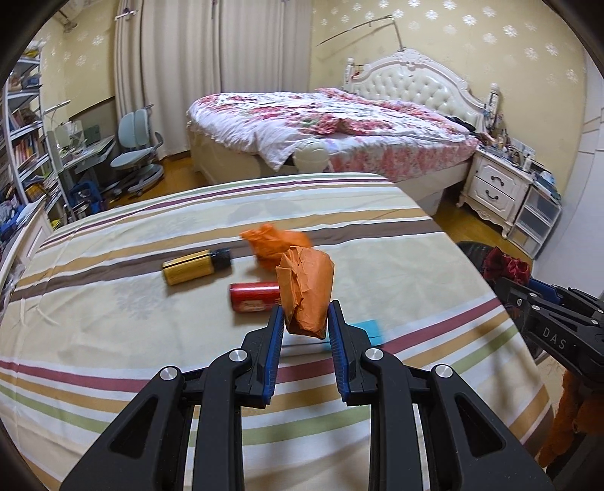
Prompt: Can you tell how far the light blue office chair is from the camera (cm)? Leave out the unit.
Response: 155.8

